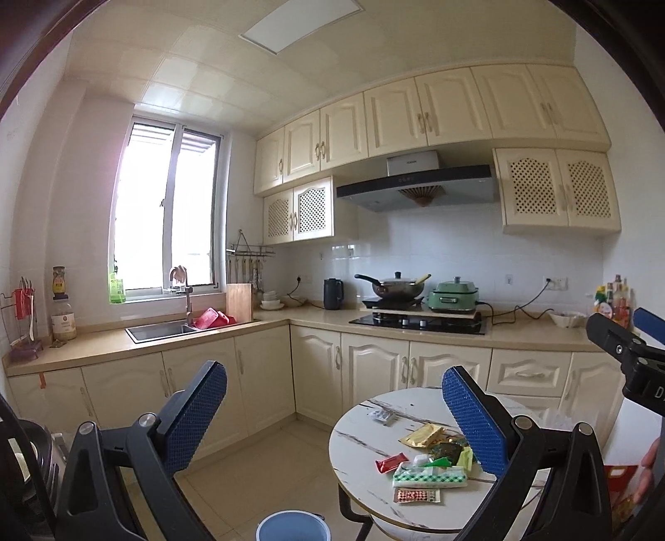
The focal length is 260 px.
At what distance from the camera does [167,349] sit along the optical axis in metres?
1.135

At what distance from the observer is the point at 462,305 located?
1.382 m

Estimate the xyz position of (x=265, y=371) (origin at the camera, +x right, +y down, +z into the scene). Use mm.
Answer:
(-470, 518, 1699)

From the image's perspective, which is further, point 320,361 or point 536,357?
point 320,361

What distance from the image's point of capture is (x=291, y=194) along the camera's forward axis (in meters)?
2.205

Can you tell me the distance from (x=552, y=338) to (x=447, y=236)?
1.068 metres

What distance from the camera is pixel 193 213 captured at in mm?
1937

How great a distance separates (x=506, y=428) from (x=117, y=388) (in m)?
1.426

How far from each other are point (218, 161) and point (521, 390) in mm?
2860

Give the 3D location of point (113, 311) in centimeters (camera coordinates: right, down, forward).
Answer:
(-143.5, 11.3, 127.6)

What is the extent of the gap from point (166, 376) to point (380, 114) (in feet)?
6.844

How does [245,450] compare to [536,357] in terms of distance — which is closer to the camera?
[536,357]

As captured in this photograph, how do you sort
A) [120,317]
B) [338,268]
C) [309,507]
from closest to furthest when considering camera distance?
[309,507] < [120,317] < [338,268]

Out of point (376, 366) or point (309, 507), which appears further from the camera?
point (376, 366)

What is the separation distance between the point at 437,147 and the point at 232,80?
1.537 m

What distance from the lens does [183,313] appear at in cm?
168.0

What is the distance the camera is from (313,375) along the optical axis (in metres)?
1.850

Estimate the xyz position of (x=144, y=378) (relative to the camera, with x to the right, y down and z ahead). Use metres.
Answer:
(-0.940, 0.417, 1.017)

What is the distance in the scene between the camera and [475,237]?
1670 mm

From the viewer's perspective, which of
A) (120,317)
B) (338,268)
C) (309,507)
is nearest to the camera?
(309,507)

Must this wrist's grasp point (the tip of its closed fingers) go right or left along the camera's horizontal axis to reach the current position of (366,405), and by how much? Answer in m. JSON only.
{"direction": "right", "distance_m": 0.074}

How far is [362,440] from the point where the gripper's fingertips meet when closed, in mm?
425

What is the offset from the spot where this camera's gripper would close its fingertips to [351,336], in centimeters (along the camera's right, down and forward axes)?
(9.8, 23.0, 150.7)

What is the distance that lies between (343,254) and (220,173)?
1.360 m

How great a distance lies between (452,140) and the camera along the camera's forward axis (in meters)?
1.286

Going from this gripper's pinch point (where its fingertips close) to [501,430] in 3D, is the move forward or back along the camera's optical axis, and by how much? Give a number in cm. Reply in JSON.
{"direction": "back", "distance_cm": 6.3}

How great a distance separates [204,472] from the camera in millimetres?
1077
